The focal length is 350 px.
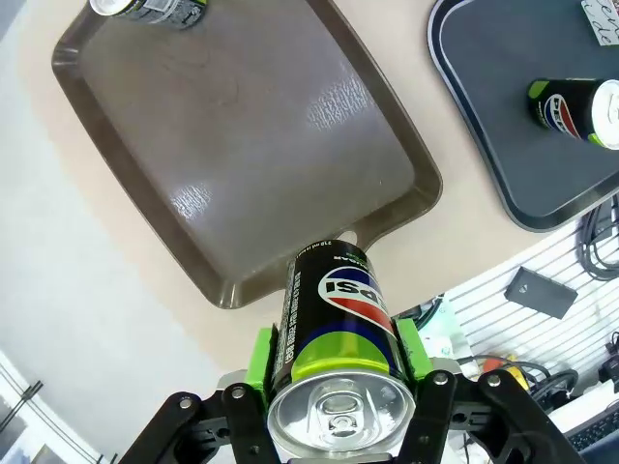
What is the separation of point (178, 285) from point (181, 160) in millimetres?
165

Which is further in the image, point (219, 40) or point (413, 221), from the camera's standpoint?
point (413, 221)

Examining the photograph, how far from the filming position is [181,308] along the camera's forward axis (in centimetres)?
44.5

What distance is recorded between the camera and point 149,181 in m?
0.37

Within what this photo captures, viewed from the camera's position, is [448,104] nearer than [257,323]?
Yes

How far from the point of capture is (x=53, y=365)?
221.8cm

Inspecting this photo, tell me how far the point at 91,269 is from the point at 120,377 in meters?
0.90

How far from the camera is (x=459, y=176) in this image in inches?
12.69

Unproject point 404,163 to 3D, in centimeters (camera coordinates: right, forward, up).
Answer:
(9.2, 32.4, 7.0)

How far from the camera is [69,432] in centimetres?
267.3

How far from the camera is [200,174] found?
0.36 m

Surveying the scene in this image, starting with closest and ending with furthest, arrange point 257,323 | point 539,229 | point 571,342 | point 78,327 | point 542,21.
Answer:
point 542,21 → point 539,229 → point 257,323 → point 571,342 → point 78,327

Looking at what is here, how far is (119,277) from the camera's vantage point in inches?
65.22

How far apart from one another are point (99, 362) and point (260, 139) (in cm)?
241.8

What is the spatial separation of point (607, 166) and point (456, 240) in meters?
0.21

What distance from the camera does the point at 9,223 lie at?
1646mm

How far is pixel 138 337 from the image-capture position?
1830 millimetres

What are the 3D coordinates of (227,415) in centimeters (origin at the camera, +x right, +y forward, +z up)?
(-2.4, 9.3, -5.3)

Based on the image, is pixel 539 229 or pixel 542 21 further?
pixel 539 229

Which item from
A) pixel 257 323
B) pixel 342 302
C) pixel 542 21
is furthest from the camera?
pixel 257 323

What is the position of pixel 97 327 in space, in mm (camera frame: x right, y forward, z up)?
(-1324, 1864, -564)

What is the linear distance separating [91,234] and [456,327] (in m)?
1.72

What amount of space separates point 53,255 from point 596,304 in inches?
93.62
